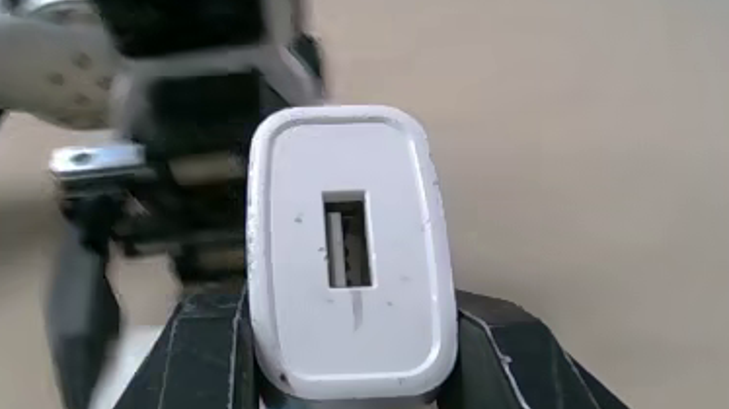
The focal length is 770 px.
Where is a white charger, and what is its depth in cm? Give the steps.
Pixel: (349, 252)
Edges: (249, 299), (453, 284)
Size in the image = sqrt((453 - 249)^2 + (299 - 284)^2) = 205 px
Physical size: about 2.3 cm
Depth = focal length * physical size / size in the image = 770 * 2.3 / 205 = 8.6 cm
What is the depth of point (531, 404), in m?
0.068
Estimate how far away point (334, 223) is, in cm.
9.2
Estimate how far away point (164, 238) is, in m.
0.219
